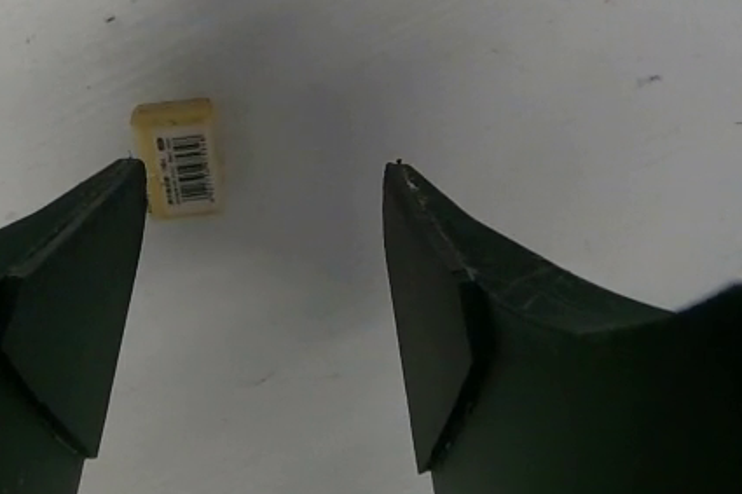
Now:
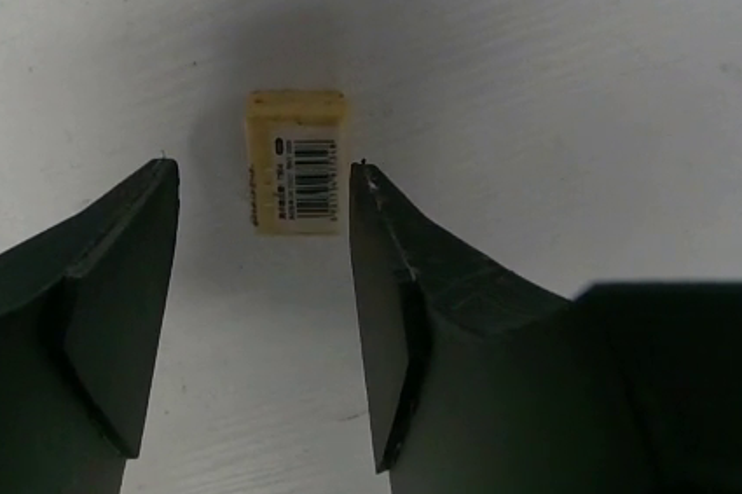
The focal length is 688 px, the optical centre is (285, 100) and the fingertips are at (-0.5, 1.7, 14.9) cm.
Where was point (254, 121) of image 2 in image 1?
[139, 127]
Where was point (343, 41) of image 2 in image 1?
[204, 58]
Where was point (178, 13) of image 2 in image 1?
[71, 48]
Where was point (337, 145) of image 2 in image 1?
[206, 139]
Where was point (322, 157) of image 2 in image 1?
[195, 150]
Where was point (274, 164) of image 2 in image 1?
[159, 159]
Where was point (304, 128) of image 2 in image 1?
[178, 127]
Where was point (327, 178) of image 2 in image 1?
[201, 166]
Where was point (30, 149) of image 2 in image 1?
out of view
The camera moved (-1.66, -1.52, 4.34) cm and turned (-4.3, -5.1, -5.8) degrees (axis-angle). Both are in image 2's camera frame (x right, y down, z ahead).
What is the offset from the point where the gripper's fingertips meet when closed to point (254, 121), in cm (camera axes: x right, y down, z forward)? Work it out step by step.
Match in image 1: (139, 127)
Lens distortion: small
With the camera's turn undone = (139, 127) rotated by (4.3, 5.1, 5.8) degrees = (202, 64)
Disparity in y = 64 - 121 = -57 px
Pixels from centre = 64 - 100 = -36 px
Depth = (focal length * move down - pixels from centre * move ahead) / disparity = (688 * (-1.52) - (-36) * 4.34) / (-57) = (-1045.76 - (-156.24)) / (-57) = -889.52 / (-57) = 15.6 cm
Right of the camera = (x - centre x) * depth / focal length = (254 - 285) * 15.6 / 688 = -0.7 cm
Down from the camera = (y - centre y) * depth / focal length = (121 - 100) * 15.6 / 688 = 0.5 cm
Offset = (right, down, depth) - fingertips = (-0.7, 0.5, 15.6) - (-0.5, 1.7, 14.9) = (-0.2, -1.2, 0.7) cm
Would the fingertips close on that exact spot? maybe
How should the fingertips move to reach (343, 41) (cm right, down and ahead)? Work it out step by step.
Match in image 1: (204, 58)
Lens distortion: small
With the camera's turn undone = (204, 58) rotated by (4.3, 5.1, 5.8) degrees = (272, 1)
Disparity in x = 272 - 343 = -71 px
Pixels from centre = 272 - 285 = -13 px
Depth = (focal length * move right - pixels from centre * move ahead) / disparity = (688 * (-1.66) - (-13) * 4.34) / (-71) = (-1142.08 - (-56.42)) / (-71) = -1085.66 / (-71) = 15.3 cm
Right of the camera = (x - centre x) * depth / focal length = (343 - 285) * 15.3 / 688 = 1.3 cm
Down from the camera = (y - centre y) * depth / focal length = (41 - 100) * 15.3 / 688 = -1.3 cm
Offset = (right, down, depth) - fingertips = (1.3, -1.3, 15.3) - (-0.5, 1.7, 14.9) = (1.8, -3.0, 0.4) cm
Would the fingertips close on that exact spot? no
